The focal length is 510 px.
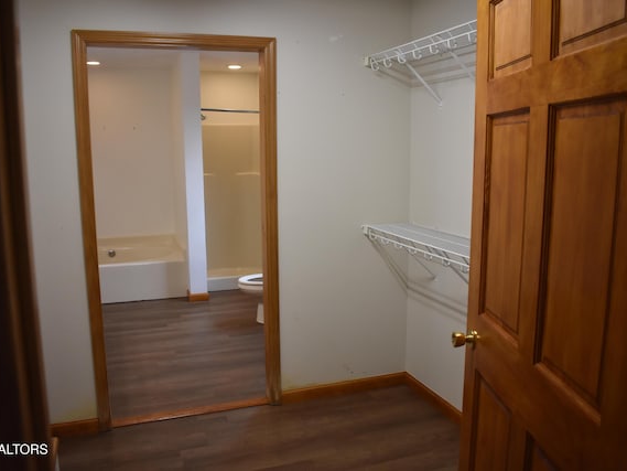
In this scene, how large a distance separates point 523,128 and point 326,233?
74.1 inches

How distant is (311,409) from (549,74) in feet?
7.95

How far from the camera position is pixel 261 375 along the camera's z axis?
11.4 feet

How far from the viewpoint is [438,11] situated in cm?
277

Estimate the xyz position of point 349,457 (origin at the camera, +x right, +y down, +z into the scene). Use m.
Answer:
(0.18, 1.10, 2.53)

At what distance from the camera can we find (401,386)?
10.9 ft

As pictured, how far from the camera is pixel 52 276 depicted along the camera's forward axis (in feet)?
8.48

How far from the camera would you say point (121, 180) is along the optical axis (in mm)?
5674

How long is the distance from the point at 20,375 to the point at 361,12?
298 cm

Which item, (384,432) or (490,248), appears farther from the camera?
(384,432)

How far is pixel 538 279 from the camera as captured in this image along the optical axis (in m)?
1.15

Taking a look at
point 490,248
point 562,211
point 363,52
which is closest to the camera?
point 562,211

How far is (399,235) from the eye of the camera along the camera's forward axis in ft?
9.05

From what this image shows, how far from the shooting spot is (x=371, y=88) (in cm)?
301

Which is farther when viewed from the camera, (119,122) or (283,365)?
(119,122)

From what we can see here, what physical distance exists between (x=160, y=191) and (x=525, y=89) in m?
5.20

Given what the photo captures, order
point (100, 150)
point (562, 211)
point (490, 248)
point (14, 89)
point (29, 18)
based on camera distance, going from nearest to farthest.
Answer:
point (14, 89) < point (562, 211) < point (490, 248) < point (29, 18) < point (100, 150)

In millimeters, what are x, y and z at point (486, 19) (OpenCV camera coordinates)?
(474, -593, 1405)

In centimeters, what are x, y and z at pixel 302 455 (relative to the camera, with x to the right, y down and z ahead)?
(-6, 110, 255)

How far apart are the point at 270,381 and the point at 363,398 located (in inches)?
23.3

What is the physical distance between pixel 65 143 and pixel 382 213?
1.81 metres

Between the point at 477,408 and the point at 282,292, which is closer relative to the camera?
the point at 477,408

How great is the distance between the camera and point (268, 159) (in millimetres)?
2854
